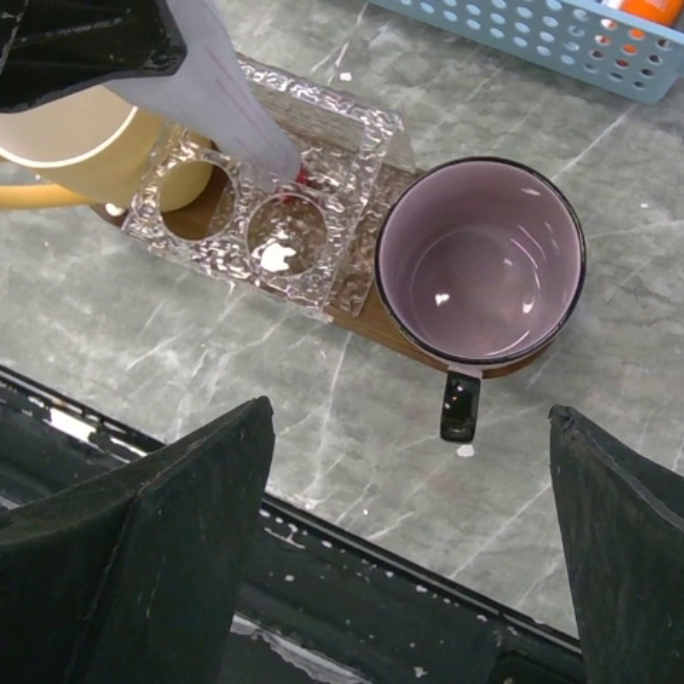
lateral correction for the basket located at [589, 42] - Right: 9.0 cm.
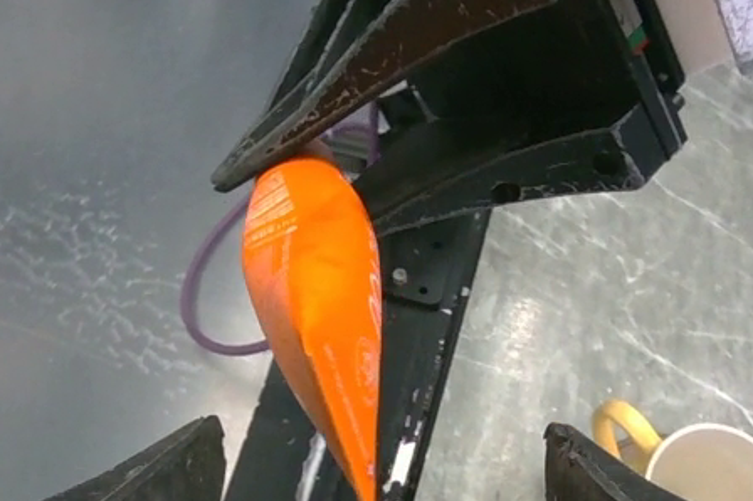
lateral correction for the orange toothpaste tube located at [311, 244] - Left: 1.8 cm.
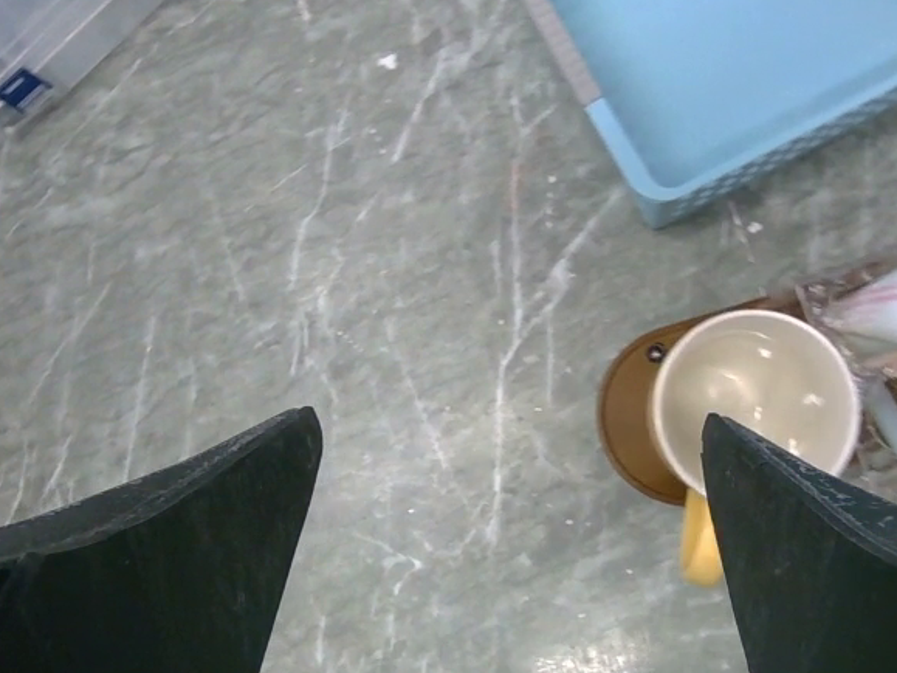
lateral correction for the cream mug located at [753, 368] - Right: 11.4 cm.
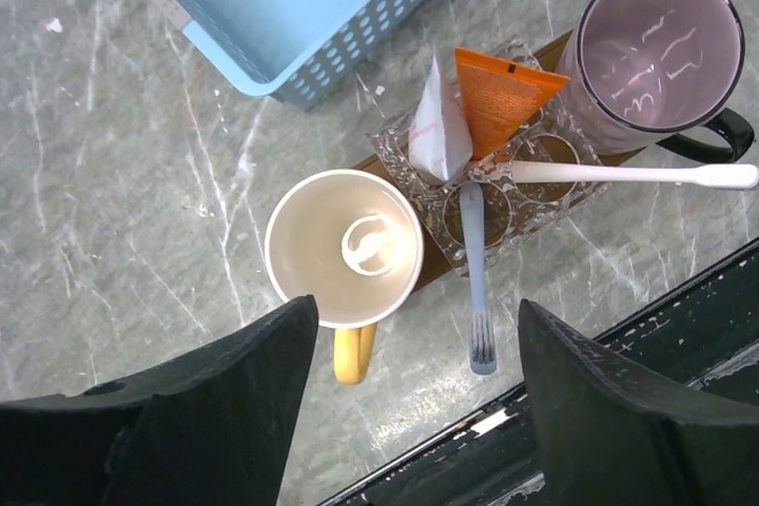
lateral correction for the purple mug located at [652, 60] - Right: 15.1 cm.
